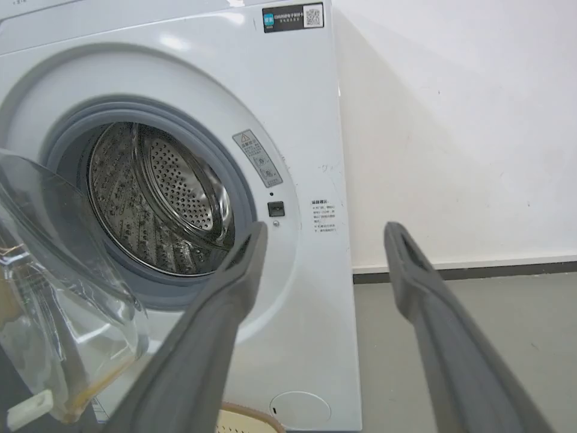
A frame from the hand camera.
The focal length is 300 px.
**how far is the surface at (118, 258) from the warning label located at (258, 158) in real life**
35.0 cm

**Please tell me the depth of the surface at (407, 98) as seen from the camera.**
76.8 cm

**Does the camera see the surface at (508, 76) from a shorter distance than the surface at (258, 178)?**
No

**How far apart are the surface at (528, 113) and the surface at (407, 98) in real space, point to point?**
33.5 cm

